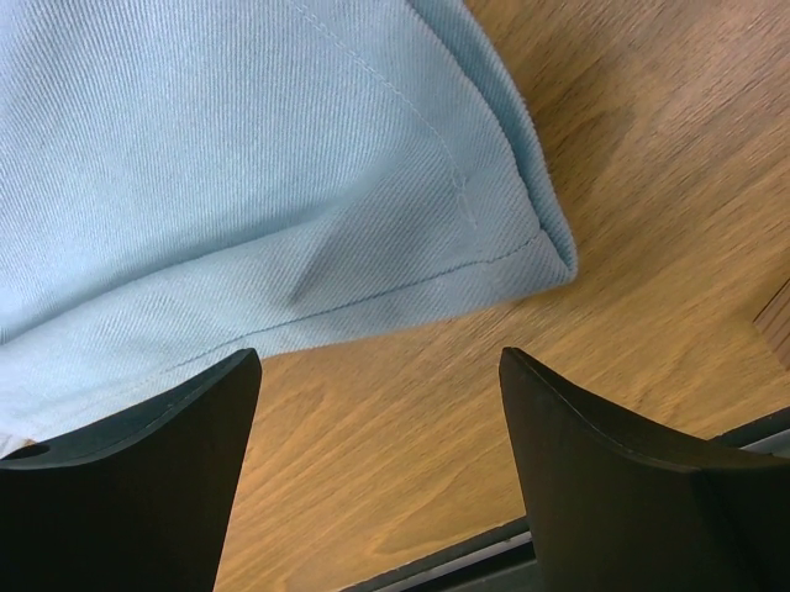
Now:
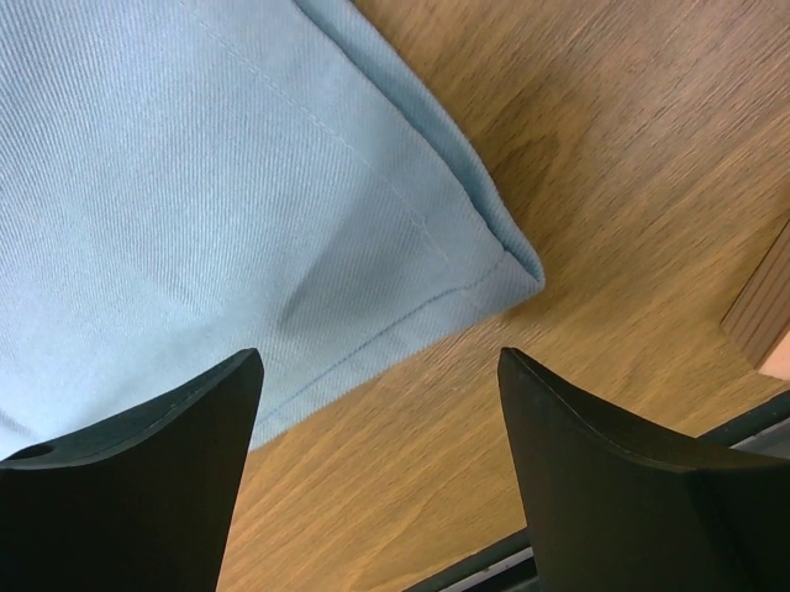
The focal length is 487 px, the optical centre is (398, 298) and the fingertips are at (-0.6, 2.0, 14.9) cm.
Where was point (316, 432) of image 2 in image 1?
[352, 401]
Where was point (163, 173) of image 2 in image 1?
[205, 125]
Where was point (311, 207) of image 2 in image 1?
[359, 160]
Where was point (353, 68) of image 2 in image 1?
[405, 5]
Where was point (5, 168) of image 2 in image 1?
[47, 121]
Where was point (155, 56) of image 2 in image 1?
out of view
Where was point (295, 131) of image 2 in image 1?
[343, 77]
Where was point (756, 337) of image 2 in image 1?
out of view
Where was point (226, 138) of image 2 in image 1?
[271, 86]
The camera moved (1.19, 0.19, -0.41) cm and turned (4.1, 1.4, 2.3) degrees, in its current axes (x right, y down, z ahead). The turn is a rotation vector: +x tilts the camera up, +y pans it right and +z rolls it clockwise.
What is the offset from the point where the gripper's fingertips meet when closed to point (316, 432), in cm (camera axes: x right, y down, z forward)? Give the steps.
Same point in image 1: (352, 401)
Lens distortion: small
With the camera's turn undone = (352, 401) rotated by (-4.1, -1.4, -2.3) degrees = (344, 440)
Disparity in x = 344 - 316 = 28 px
Pixels from centre = 344 - 398 = -54 px
Depth = (focal length × move right - pixels from centre × move ahead) / disparity = (487 × 1.19 - (-54) × (-0.41)) / 28 = (579.53 - 22.14) / 28 = 557.39 / 28 = 19.9 cm
Right of the camera = (x - centre x) × depth / focal length = (316 - 398) × 19.9 / 487 = -3.4 cm
Down from the camera = (y - centre y) × depth / focal length = (432 - 298) × 19.9 / 487 = 5.5 cm
Offset = (right, down, depth) - fingertips = (-3.4, 5.5, 19.9) - (-0.6, 2.0, 14.9) = (-2.8, 3.5, 5.0) cm
If I closed now, would that point be between the fingertips? no
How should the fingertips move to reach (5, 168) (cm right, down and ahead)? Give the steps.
Same point in image 1: (47, 121)
Lens distortion: small
With the camera's turn undone = (47, 121) rotated by (-4.1, -1.4, -2.3) degrees = (31, 171)
Disparity in x = 31 - 5 = 26 px
Pixels from centre = 31 - 398 = -367 px
Depth = (focal length × move right - pixels from centre × move ahead) / disparity = (487 × 1.19 - (-367) × (-0.41)) / 26 = (579.53 - 150.47) / 26 = 429.06 / 26 = 16.5 cm
Right of the camera ≈ -13.5 cm
Down from the camera ≈ -4.5 cm
Offset = (right, down, depth) - fingertips = (-13.5, -4.5, 16.5) - (-0.6, 2.0, 14.9) = (-12.9, -6.5, 1.6) cm
If I closed now, would that point be between the fingertips? no
